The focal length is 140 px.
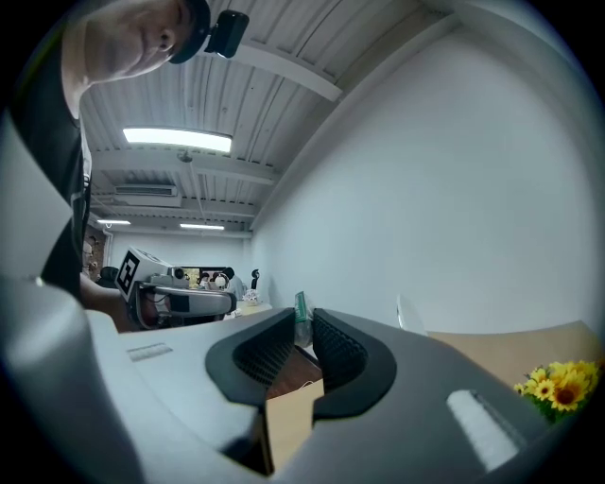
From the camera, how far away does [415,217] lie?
647 mm

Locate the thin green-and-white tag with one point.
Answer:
[301,310]

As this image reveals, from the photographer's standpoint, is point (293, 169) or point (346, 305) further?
point (293, 169)

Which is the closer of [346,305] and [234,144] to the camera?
[346,305]

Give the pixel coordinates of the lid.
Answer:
(407, 314)

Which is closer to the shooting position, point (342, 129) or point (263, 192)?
point (342, 129)

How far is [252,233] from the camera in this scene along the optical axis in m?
3.628

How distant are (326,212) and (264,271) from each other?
6.645ft

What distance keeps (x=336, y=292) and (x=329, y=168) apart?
1113 mm

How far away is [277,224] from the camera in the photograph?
7.389 ft

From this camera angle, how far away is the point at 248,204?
3.321 m

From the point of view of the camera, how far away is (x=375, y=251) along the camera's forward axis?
0.863 m

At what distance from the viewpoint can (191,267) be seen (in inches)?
136.95

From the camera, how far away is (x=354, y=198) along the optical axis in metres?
1.007

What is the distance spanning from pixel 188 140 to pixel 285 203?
1.398 m

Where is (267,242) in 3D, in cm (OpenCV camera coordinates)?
(-67.8, 3.7, 260.7)

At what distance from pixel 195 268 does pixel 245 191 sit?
9.269 feet

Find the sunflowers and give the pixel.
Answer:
[553,384]

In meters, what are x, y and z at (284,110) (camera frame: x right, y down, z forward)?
(-0.223, -1.429, 1.233)

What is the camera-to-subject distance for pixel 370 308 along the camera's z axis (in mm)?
872
